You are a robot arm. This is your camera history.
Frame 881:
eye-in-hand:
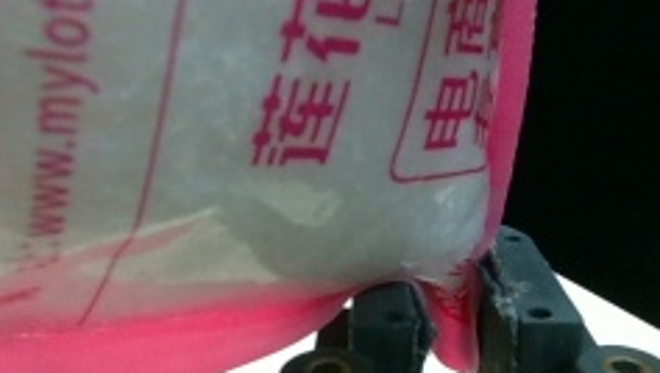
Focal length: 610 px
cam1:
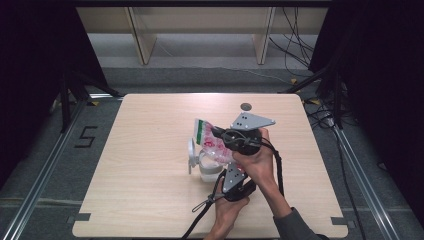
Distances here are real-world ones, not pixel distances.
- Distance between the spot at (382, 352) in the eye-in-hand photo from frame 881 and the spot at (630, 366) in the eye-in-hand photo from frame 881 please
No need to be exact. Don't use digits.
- One inch
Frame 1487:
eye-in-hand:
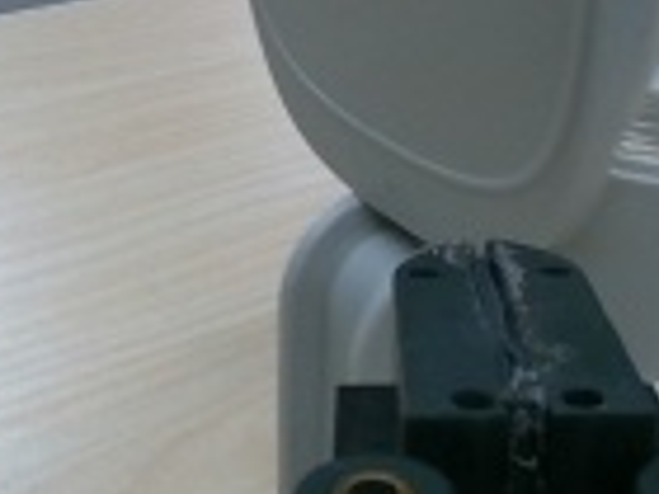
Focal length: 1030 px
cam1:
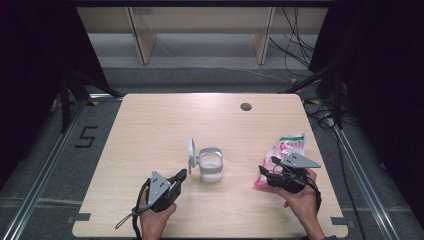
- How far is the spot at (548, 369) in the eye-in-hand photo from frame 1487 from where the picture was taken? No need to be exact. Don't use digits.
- Three inches
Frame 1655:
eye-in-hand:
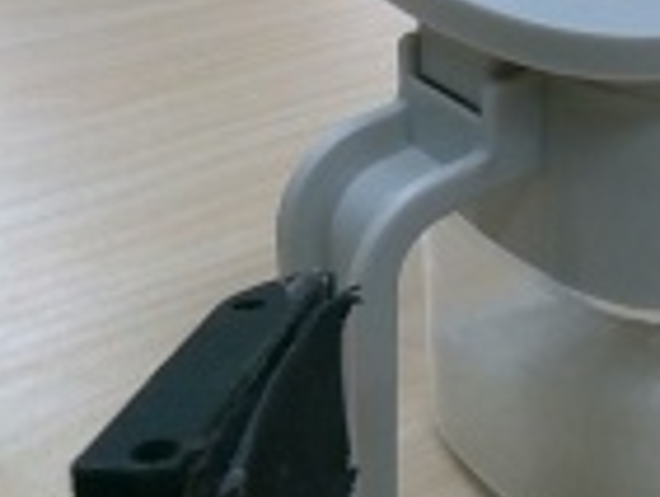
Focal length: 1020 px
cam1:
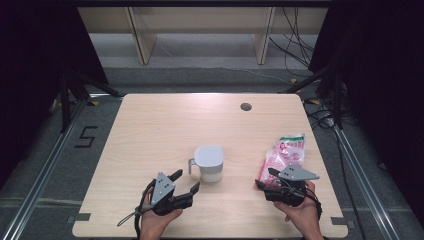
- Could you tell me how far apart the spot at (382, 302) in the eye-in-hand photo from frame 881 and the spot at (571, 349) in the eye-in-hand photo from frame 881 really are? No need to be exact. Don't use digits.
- One inch
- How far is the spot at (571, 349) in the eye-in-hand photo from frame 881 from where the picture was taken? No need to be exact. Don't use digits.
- Three inches
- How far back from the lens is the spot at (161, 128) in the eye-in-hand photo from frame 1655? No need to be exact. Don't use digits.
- Fourteen inches
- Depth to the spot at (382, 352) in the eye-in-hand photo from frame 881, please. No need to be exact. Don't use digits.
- Three inches
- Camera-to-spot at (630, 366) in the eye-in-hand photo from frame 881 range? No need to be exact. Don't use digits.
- Three inches
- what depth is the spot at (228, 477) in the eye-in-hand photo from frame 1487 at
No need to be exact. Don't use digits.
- Nine inches
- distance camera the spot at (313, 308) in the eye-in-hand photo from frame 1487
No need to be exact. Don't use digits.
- Six inches
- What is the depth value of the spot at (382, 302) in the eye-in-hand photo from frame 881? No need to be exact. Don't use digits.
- Three inches
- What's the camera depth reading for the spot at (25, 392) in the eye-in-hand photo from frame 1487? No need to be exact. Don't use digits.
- Ten inches
